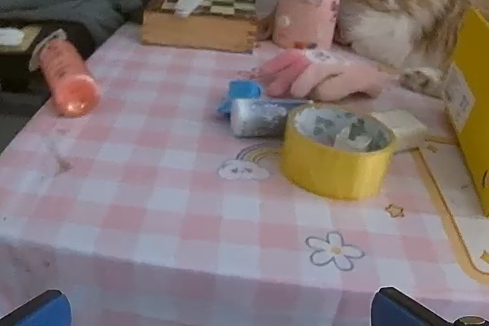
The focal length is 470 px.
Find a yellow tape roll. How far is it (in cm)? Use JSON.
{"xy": [336, 156], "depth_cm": 33.2}
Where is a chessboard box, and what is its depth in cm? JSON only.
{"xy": [202, 16], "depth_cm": 55.6}
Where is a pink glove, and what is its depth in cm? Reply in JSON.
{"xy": [324, 78], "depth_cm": 46.5}
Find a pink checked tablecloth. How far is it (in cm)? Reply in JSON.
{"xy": [159, 212], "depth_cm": 31.7}
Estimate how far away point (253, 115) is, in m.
0.390
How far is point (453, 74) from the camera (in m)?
0.466
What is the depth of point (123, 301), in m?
0.296
